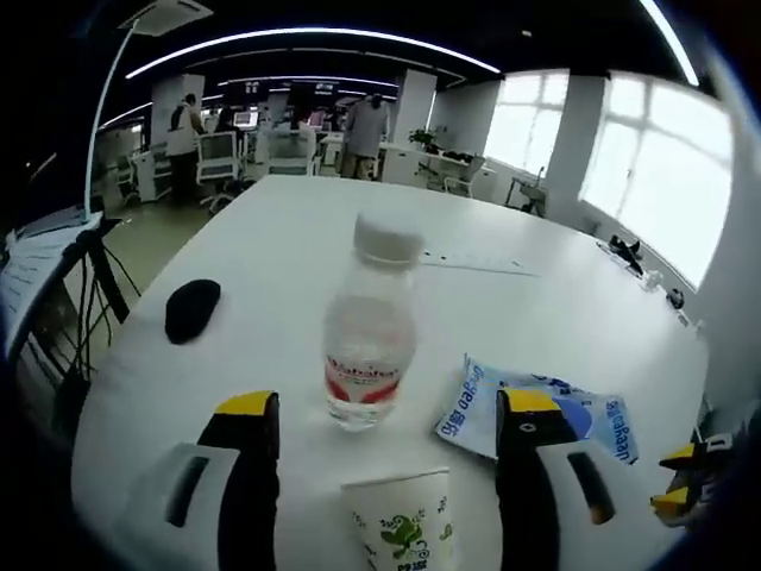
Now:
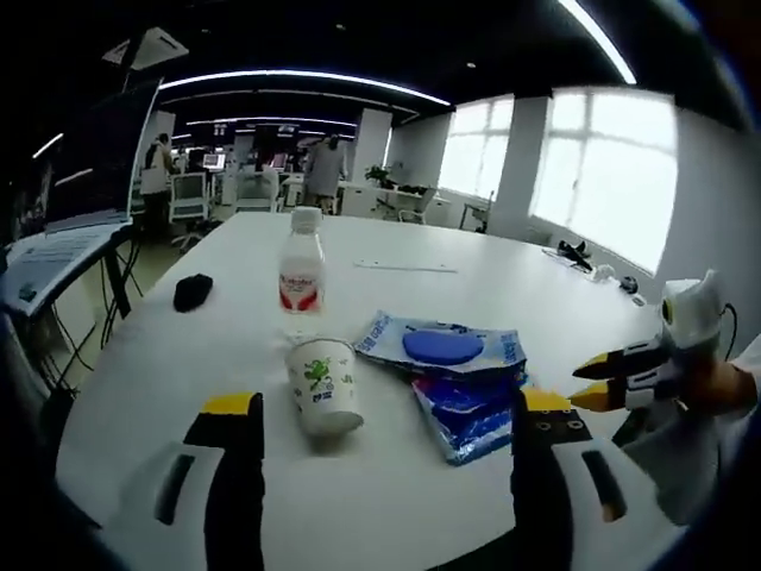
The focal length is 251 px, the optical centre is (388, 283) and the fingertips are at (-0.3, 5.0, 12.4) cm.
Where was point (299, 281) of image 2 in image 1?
[367, 372]
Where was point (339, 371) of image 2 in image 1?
[436, 526]
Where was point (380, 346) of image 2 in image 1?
[469, 422]
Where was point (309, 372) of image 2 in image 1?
[390, 534]
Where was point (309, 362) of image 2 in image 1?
[389, 518]
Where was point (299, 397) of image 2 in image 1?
[371, 555]
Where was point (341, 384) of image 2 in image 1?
[439, 544]
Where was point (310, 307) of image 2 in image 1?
[382, 399]
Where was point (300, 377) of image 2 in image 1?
[373, 536]
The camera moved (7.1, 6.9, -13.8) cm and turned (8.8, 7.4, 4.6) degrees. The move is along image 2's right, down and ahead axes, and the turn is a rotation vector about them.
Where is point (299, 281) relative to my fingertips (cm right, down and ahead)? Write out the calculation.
Match in image 1: (367, 372)
Lens distortion: small
Corrected for the turn = (367, 372) rotated by (-8.8, -7.4, -4.6) degrees = (341, 423)
Shift in y = 423 - 281 = 142 px
Pixels from centre = 423 - 283 = 140 px
Depth = (focal length · move down - pixels from centre · move ahead) / shift = (251 · 6.9 - 140 · (-13.8)) / 142 = (1731.9 - (-1932)) / 142 = 3663.9 / 142 = 25.8 cm
Right of the camera ≈ -9.6 cm
Down from the camera ≈ -0.3 cm
From the fingertips = (right, down, depth) - fingertips = (-9.6, -0.3, 25.8) - (-0.3, 5.0, 12.4) = (-9.3, -5.3, 13.4) cm
Between the fingers? no
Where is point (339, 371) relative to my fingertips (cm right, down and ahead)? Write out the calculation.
Match in image 1: (436, 526)
Lens distortion: too large to triangulate
Depth by eye ≈ 20.7 cm
Right of the camera ≈ -4.3 cm
Down from the camera ≈ 7.7 cm
From the fingertips = (right, down, depth) - fingertips = (-4.3, 7.7, 20.7) - (-0.3, 5.0, 12.4) = (-4.0, 2.7, 8.3) cm
Between the fingers? no
